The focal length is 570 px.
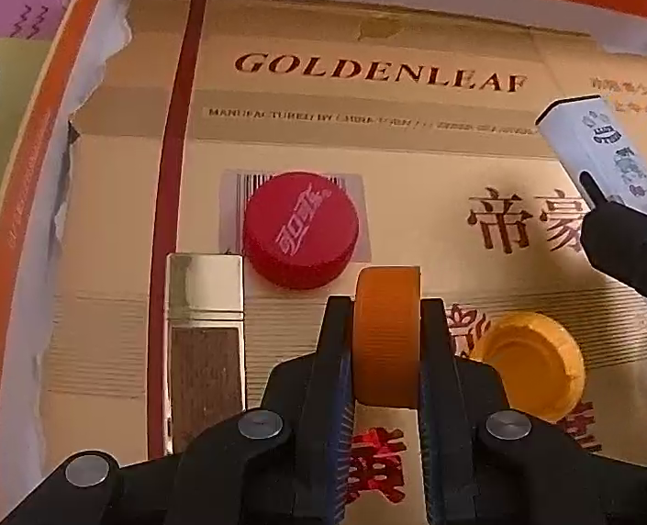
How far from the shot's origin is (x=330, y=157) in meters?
0.17

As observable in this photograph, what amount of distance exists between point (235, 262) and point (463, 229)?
0.233 ft

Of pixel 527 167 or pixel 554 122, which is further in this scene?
pixel 527 167

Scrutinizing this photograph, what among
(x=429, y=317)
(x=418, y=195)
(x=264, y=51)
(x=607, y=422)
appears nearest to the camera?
(x=429, y=317)

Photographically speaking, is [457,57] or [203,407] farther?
[457,57]

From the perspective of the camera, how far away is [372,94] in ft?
0.63

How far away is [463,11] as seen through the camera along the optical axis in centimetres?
22.2

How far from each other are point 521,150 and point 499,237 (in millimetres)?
39

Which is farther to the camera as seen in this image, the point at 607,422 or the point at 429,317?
the point at 607,422

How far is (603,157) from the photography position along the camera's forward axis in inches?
5.67

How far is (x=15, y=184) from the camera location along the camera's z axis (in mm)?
123

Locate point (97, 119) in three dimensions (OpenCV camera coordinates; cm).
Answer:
(-7.1, -4.2, 16.2)

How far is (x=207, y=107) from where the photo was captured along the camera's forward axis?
17.5cm

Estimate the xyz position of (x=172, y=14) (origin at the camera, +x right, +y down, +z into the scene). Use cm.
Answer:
(-6.1, -9.4, 20.1)

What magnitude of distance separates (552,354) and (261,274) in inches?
3.14

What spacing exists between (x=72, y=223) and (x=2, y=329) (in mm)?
41

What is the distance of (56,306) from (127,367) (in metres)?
0.03

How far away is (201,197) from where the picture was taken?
0.15m

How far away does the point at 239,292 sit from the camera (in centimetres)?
12.7

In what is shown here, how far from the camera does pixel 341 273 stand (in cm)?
15.3

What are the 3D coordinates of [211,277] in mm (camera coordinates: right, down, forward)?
(-26, 4, 128)

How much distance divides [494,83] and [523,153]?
40 millimetres

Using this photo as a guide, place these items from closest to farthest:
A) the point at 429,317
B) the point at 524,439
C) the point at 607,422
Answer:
the point at 524,439, the point at 429,317, the point at 607,422
